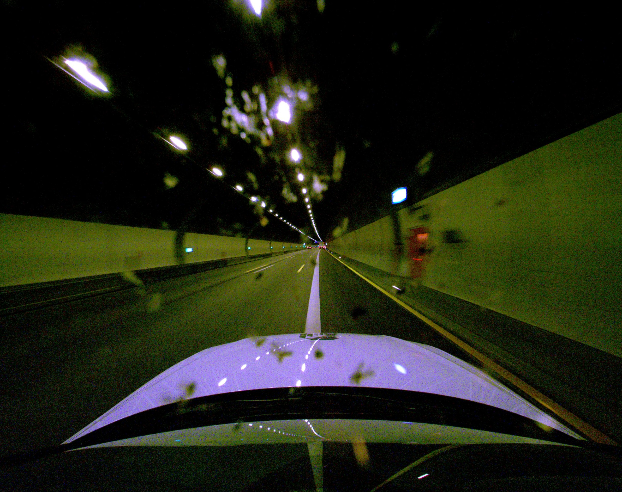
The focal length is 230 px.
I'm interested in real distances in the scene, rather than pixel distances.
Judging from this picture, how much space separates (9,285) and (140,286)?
5.28 meters

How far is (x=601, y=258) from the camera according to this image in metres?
3.18

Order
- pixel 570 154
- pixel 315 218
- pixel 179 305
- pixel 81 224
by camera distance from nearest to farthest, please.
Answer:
1. pixel 570 154
2. pixel 179 305
3. pixel 81 224
4. pixel 315 218

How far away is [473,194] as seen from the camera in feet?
18.7

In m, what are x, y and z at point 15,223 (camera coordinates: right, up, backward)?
(-12.66, 0.88, -9.81)

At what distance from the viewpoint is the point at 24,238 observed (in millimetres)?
10187

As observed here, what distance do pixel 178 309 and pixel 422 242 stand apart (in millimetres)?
8325

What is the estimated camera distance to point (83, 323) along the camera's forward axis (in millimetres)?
4870

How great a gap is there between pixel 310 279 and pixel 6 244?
1269 cm

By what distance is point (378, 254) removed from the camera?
15.1 metres

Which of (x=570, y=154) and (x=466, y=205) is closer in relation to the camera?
(x=570, y=154)

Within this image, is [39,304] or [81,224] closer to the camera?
[39,304]

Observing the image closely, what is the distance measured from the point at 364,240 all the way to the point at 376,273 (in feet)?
27.0

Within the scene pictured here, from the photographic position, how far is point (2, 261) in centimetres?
948

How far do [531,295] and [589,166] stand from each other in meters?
2.13

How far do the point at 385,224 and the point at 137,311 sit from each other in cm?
1153

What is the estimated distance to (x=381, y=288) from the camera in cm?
822

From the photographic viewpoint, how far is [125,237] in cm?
1550

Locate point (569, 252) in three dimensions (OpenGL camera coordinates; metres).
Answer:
(3.94, -0.12, -3.61)

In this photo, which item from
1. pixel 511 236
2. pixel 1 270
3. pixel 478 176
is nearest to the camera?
pixel 511 236

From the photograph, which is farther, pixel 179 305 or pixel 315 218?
pixel 315 218

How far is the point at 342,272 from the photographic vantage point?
13398mm

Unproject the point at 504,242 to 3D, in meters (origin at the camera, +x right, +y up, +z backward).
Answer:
(3.97, 0.06, -4.90)
